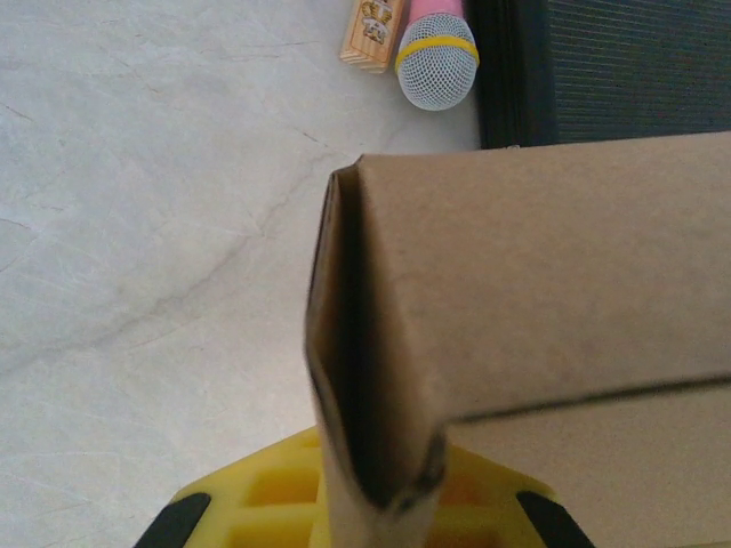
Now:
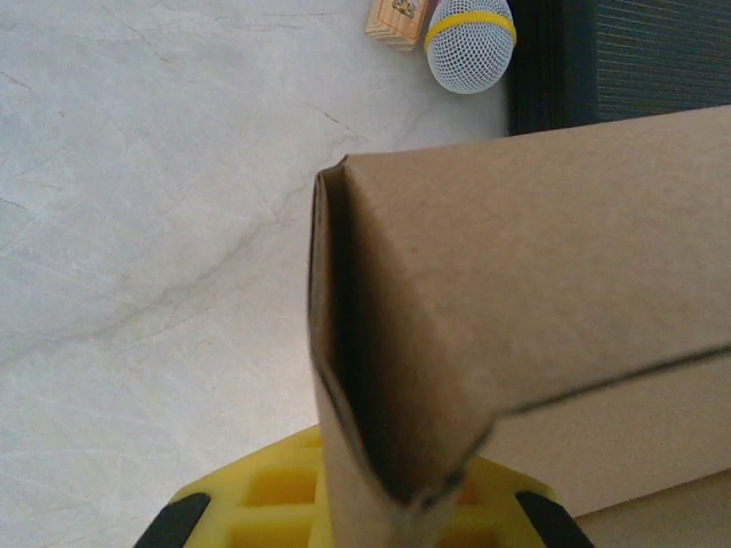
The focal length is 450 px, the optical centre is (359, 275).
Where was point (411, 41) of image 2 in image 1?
[382, 65]
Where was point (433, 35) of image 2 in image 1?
[402, 59]
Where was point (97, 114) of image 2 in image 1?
[94, 141]
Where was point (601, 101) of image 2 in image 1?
[560, 112]
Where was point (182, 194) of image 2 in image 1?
[173, 211]
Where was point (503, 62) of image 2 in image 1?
[467, 80]
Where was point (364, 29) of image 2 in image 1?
[339, 55]
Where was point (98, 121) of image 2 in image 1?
[95, 147]
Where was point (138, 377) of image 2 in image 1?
[135, 382]
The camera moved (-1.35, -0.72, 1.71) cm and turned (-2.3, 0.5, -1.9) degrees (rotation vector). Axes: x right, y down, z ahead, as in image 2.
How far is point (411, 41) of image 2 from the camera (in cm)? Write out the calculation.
In image 1: (382, 65)
Lens distortion: small
With the camera's turn undone = (382, 65) rotated by (2.3, -0.5, 1.9) degrees = (386, 44)
Parallax in x = 386 - 411 = -25 px
Pixels from centre = 386 - 359 = 27 px
Depth = (focal length · move right - pixels from centre · move ahead) / parallax = (450 · (-1.35) - 27 · 1.71) / (-25) = (-607.5 - 46.17) / (-25) = -653.67 / (-25) = 26.1 cm
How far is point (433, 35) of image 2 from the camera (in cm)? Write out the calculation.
In image 1: (402, 59)
Lens distortion: small
With the camera's turn undone = (402, 59) rotated by (2.3, -0.5, 1.9) degrees = (406, 38)
Parallax in x = 406 - 433 = -27 px
Pixels from centre = 406 - 359 = 47 px
Depth = (focal length · move right - pixels from centre · move ahead) / parallax = (450 · (-1.35) - 47 · 1.71) / (-27) = (-607.5 - 80.37) / (-27) = -687.87 / (-27) = 25.5 cm
